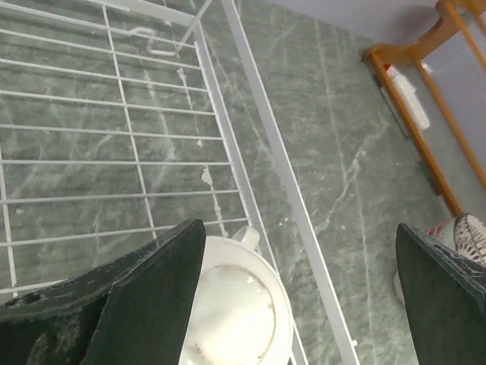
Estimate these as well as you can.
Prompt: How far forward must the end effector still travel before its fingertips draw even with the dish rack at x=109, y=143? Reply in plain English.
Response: About 0.158 m, forward only.

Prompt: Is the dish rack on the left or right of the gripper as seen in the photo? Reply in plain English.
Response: Left.

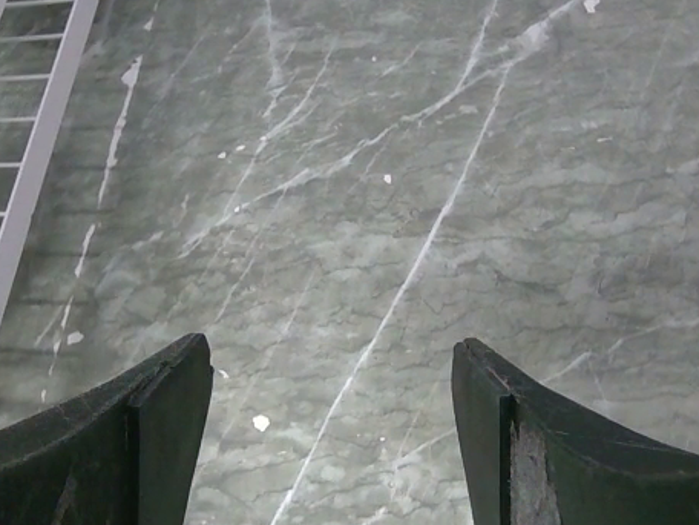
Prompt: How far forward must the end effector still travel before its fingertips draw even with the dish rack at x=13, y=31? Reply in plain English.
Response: About 0.297 m, forward only.

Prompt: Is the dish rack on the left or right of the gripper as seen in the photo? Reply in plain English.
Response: Left.

